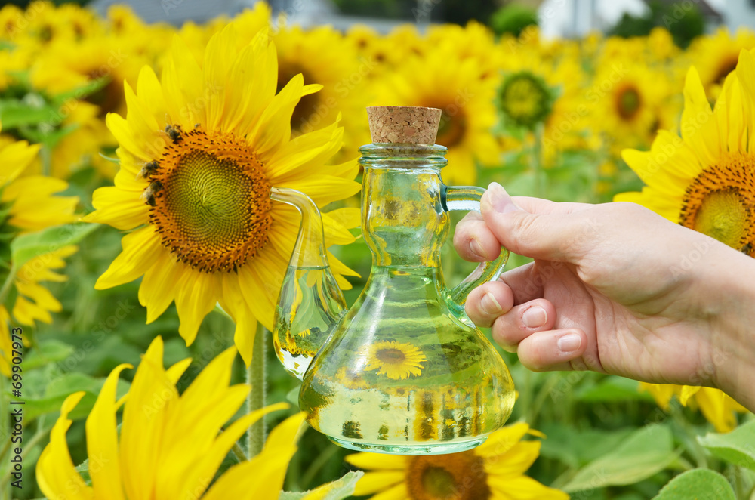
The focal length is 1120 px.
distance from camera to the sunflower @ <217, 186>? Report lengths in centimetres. 57.4 cm
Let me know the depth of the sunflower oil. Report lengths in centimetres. 44.3 cm
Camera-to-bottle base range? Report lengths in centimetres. 44.4 cm
